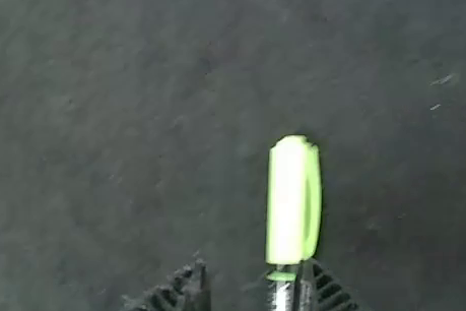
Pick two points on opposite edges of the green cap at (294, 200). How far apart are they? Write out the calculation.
Real size ≈ 1.9 cm
Opposite edges: (267, 199), (320, 201)
Size in the image = sqrt((320 - 267)^2 + (201 - 199)^2) = 53 px
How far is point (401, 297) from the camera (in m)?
0.155
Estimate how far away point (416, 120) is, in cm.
15.4
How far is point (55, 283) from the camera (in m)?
0.166
